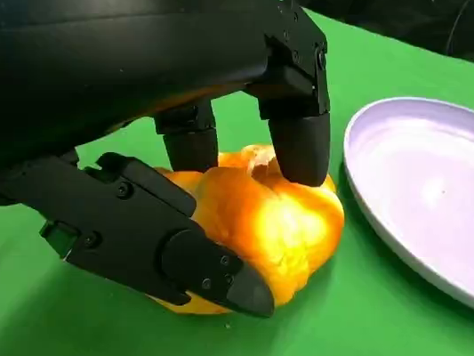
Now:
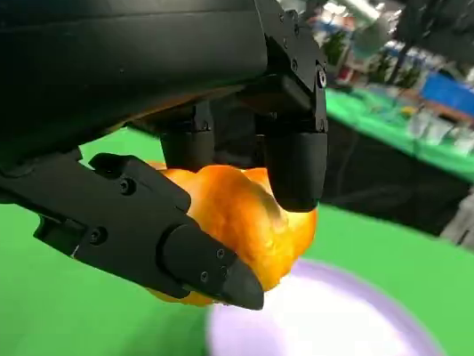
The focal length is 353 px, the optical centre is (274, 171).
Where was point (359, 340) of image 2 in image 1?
out of view
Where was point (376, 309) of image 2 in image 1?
out of view
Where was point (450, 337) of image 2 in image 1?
out of view
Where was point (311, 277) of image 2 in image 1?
[447, 119]
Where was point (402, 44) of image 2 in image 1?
out of view
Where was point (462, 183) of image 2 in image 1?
out of view
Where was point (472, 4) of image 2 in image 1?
out of view
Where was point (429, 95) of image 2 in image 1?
out of view
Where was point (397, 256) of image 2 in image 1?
out of view
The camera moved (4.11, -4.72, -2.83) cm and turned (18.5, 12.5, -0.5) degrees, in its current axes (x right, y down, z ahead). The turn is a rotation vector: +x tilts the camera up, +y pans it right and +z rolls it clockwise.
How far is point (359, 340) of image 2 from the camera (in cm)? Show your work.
Match in image 1: out of view, so can't triangulate
Estimated depth ≈ 30.3 cm
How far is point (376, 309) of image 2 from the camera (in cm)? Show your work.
Match in image 1: out of view, so can't triangulate
Estimated depth ≈ 33.0 cm
